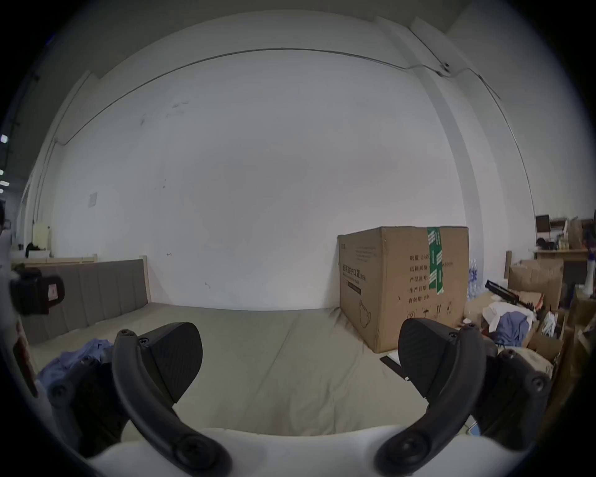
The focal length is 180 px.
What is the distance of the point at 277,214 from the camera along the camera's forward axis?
1172mm

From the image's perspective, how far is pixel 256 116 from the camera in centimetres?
119.6

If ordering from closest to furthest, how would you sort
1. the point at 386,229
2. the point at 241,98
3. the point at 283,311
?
the point at 386,229 → the point at 283,311 → the point at 241,98

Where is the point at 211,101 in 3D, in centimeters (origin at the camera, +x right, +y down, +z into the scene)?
(-80.7, -128.9, 119.3)

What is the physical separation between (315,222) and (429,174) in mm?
1154

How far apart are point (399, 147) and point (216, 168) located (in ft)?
4.916

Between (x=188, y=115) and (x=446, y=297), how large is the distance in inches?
89.65

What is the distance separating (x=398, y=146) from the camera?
4.016ft

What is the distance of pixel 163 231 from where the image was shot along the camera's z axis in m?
1.123

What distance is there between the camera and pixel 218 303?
44.09 inches

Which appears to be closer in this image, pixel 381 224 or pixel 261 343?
pixel 261 343

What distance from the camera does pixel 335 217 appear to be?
118.6cm

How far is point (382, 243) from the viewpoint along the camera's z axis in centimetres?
57.9

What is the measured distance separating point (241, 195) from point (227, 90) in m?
1.149

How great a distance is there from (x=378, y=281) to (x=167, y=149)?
1.814m

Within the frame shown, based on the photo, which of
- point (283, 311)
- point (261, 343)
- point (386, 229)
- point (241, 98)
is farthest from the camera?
point (241, 98)

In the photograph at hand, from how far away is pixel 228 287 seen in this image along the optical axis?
1.132 m

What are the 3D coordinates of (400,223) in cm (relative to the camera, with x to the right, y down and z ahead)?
(78.5, -12.0, 119.7)

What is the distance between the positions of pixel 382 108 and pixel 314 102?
650 mm

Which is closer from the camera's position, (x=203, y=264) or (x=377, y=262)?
(x=377, y=262)

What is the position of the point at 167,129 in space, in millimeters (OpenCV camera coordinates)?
(-1233, -1033, 1157)

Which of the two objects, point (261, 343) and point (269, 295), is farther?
point (269, 295)

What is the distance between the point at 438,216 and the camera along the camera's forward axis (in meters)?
1.214
